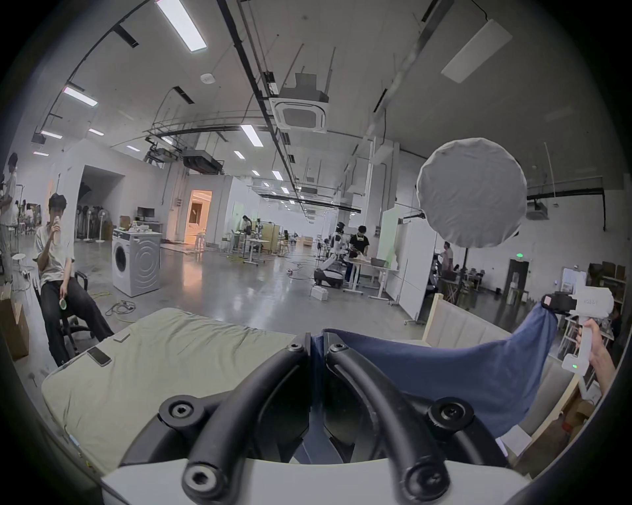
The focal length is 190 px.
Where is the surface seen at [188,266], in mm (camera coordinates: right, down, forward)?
(-3092, 315, 3853)

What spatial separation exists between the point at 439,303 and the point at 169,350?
1.696 m

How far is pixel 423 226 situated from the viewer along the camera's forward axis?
9.802 feet

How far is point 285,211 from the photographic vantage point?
23.572 feet

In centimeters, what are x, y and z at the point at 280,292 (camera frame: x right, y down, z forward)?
(-70.1, 75.0, 353.9)

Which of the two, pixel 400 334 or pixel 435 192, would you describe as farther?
pixel 400 334

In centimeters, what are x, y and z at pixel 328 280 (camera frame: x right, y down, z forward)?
(26.3, 63.0, 425.0)

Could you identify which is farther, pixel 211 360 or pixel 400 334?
pixel 400 334

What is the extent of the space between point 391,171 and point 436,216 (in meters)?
5.588

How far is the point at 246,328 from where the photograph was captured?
3.589 feet

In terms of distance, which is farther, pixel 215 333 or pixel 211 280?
pixel 211 280

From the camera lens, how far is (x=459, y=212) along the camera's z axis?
105.3 centimetres

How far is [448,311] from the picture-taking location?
1.039 metres

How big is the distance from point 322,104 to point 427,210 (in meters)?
2.537

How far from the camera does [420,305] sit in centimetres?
267.1

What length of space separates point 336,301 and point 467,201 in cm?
285.0

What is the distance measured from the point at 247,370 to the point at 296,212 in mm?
6831

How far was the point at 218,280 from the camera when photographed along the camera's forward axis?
11.328 ft

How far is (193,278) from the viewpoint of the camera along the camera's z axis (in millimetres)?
3167

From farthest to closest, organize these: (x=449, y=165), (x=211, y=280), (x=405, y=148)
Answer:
1. (x=405, y=148)
2. (x=211, y=280)
3. (x=449, y=165)

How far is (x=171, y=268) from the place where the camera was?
135.38 inches

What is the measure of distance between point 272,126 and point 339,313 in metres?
4.390

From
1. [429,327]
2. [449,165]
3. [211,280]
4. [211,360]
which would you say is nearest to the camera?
[211,360]
